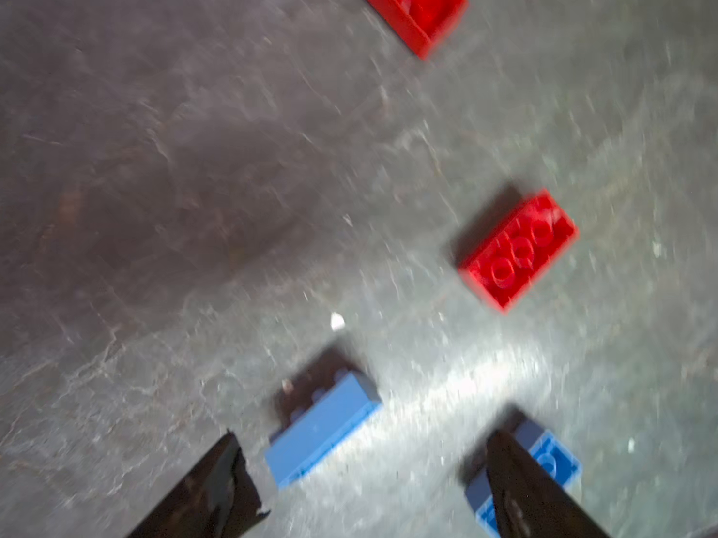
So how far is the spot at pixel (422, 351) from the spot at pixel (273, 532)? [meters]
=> 0.142
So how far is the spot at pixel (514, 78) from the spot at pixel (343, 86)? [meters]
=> 0.109
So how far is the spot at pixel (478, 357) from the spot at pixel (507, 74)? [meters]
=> 0.170
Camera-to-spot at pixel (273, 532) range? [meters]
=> 0.210
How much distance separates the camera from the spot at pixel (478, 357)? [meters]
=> 0.211
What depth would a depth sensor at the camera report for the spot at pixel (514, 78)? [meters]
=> 0.203
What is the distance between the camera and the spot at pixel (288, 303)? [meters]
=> 0.203
